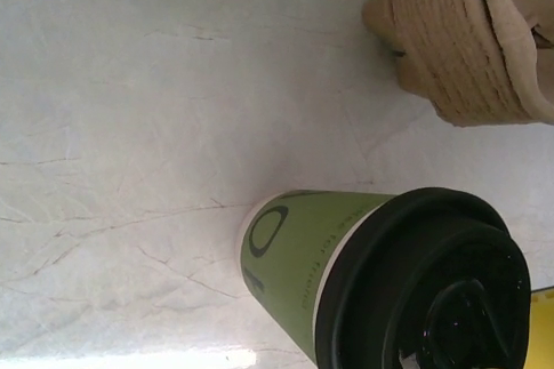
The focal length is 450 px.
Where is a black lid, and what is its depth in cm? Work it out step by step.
Location: (424, 303)
Opposite edges: (319, 366), (518, 248)
Size in the image = √((518 - 319)² + (366 - 248)²) = 231 px
True size ≈ 7.8 cm
Depth = focal length · true size / size in the image = 450 · 7.8 / 231 = 15.2 cm
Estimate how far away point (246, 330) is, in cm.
24.8
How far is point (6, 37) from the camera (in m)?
0.17
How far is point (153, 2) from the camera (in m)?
0.20
